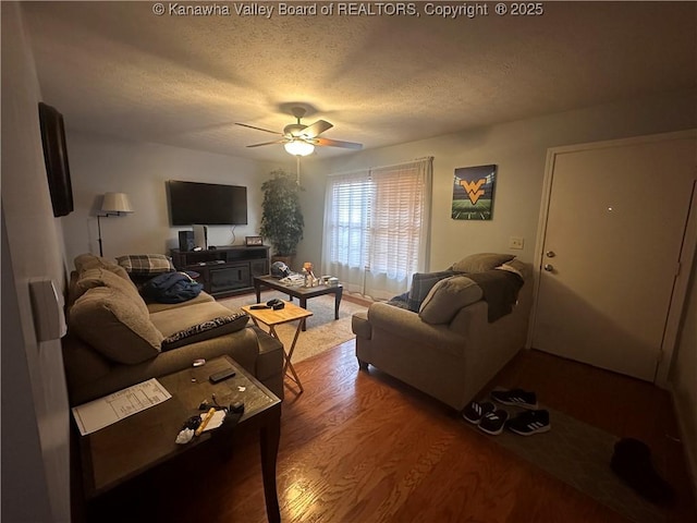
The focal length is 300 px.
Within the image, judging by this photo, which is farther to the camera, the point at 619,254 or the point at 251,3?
the point at 619,254

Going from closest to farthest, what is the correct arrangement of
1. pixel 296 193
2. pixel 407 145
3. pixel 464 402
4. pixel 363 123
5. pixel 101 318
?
pixel 101 318 → pixel 464 402 → pixel 363 123 → pixel 407 145 → pixel 296 193

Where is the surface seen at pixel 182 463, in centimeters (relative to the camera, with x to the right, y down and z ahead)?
(-53, 64, 96)

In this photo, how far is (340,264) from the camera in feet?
16.2

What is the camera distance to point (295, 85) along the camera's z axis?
220 centimetres

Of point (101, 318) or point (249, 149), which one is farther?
point (249, 149)

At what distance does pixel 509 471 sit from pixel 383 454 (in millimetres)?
653

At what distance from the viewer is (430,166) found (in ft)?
11.8

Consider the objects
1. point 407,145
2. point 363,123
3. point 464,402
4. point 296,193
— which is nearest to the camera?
point 464,402

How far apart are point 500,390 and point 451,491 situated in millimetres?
1004

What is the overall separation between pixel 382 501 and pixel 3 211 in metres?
1.67

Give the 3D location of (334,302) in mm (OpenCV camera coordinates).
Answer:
(-176, 528, 3873)

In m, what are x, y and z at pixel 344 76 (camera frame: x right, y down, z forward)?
(-0.03, -1.26, 2.05)

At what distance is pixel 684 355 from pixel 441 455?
1917 mm

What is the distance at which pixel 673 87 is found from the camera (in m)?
2.12

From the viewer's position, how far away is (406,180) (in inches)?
153

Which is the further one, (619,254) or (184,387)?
(619,254)

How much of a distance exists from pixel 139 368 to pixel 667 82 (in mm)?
3614

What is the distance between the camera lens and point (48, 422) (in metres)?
0.60

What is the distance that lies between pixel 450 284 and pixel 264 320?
1.31m

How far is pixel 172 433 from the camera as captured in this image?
3.37 feet

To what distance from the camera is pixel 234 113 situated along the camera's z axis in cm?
284

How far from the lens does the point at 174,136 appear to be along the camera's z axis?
3.74 m
